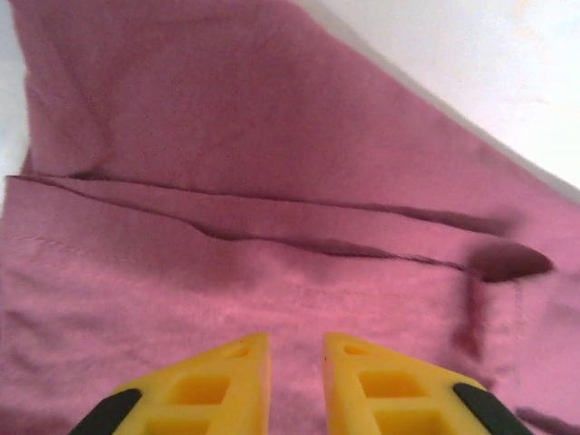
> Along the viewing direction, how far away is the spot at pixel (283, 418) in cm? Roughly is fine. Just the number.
14
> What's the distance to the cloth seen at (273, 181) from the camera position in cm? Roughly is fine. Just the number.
12
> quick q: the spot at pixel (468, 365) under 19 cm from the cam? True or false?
true
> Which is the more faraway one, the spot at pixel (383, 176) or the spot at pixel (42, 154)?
spot at pixel (383, 176)
